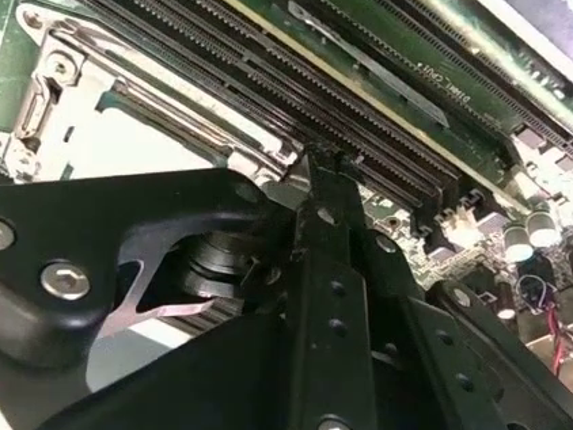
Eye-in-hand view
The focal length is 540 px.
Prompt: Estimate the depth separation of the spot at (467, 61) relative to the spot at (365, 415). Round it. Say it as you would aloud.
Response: six centimetres

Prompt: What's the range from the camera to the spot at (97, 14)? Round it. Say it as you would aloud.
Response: fourteen centimetres

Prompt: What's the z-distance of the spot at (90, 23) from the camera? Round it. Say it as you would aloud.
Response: fourteen centimetres

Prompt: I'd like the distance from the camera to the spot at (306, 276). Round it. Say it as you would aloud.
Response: nine centimetres

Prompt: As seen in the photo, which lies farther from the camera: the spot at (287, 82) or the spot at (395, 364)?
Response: the spot at (287, 82)

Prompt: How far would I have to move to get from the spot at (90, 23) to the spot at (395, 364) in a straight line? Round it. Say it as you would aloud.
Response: twelve centimetres

